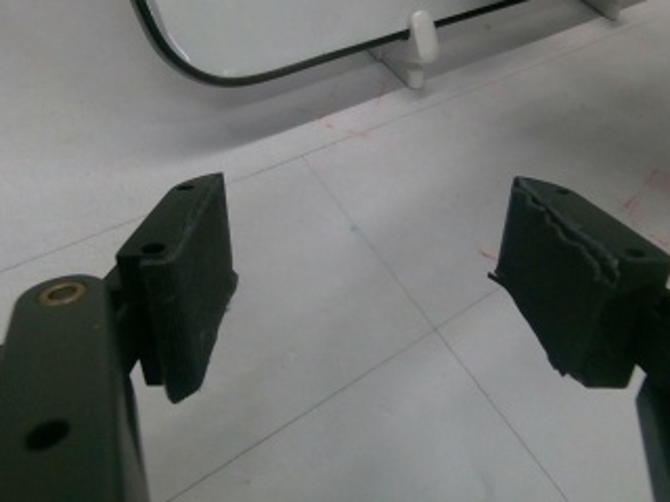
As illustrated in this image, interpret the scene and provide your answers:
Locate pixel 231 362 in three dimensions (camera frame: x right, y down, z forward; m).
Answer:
(-0.033, 0.036, 0.147)

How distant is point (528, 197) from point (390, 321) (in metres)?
0.076

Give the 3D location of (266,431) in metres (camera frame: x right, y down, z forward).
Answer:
(-0.021, 0.055, 0.137)

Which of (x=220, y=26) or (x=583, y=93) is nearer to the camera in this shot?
(x=220, y=26)

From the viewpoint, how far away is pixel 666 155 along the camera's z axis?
0.229 m

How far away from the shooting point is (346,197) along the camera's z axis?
18.9 centimetres

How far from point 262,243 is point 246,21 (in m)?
0.086

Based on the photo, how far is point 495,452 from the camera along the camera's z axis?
0.142m

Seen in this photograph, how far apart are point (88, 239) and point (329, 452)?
11.3 cm

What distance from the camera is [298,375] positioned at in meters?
0.148

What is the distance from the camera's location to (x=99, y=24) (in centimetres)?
22.9

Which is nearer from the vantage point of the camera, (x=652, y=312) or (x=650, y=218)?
(x=652, y=312)

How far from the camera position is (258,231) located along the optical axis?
0.175 metres

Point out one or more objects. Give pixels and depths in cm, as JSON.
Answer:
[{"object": "table", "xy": [664, 197], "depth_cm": 21.3}]

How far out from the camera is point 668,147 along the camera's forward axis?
23.2cm

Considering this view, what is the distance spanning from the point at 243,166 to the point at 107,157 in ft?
0.180

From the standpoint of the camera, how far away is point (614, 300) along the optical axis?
0.077 meters
